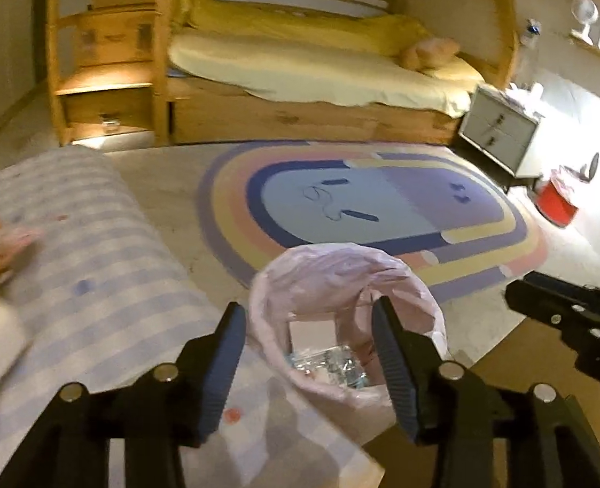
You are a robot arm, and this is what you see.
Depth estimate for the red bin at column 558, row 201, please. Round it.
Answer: 50 inches
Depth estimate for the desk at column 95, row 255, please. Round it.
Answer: 9 inches
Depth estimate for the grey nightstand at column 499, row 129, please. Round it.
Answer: 54 inches
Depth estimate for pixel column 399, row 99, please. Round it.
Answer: 55 inches
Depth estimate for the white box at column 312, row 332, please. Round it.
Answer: 22 inches
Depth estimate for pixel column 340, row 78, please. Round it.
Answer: 49 inches
